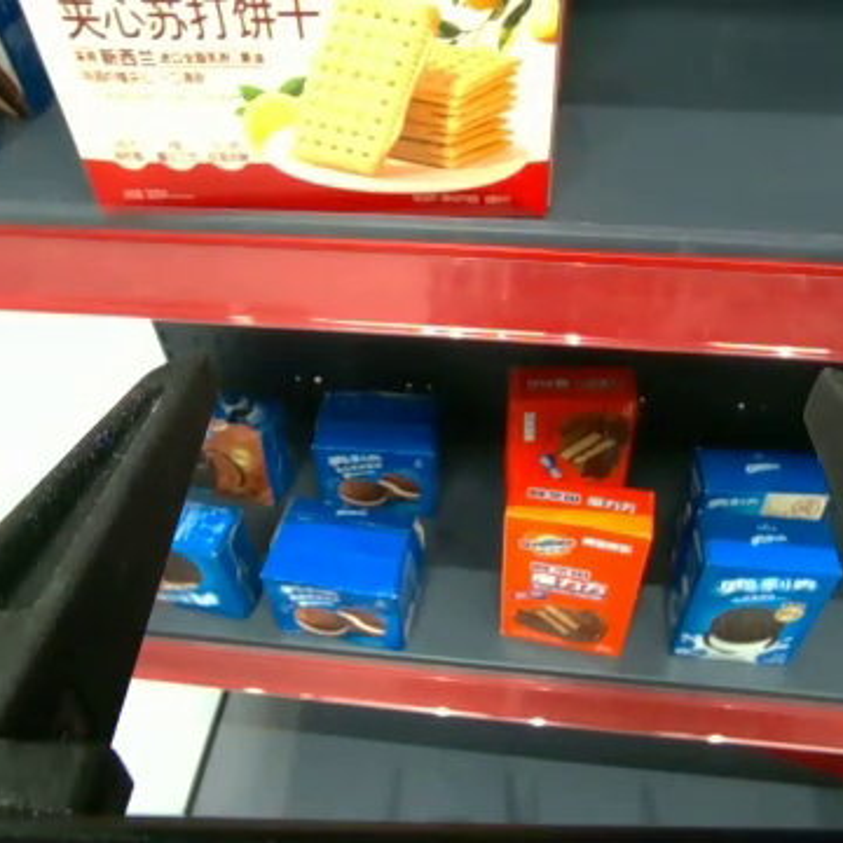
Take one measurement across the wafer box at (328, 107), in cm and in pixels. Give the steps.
Real size ≈ 20.2 cm
Endpoints: (64, 107), (553, 107)
Size in the image = 553 − 64 = 489 px
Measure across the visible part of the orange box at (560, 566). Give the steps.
Real size ≈ 11.5 cm
Endpoints: (503, 561), (643, 574)
Size in the image = √((643 − 503)² + (574 − 561)²) = 141 px
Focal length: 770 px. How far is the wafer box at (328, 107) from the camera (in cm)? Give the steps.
Depth = focal length × real size ÷ size in the image = 770 × 20.2 ÷ 489 = 31.8 cm
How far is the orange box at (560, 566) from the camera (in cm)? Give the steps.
Depth = focal length × real size ÷ size in the image = 770 × 11.5 ÷ 141 = 62.8 cm
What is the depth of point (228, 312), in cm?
36.3
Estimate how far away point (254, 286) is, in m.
0.354
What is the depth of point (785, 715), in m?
0.658
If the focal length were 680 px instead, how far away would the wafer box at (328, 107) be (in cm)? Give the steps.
Depth = focal length × real size ÷ size in the image = 680 × 20.2 ÷ 489 = 28.1 cm
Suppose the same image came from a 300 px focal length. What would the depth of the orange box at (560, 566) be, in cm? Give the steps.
Depth = focal length × real size ÷ size in the image = 300 × 11.5 ÷ 141 = 24.5 cm
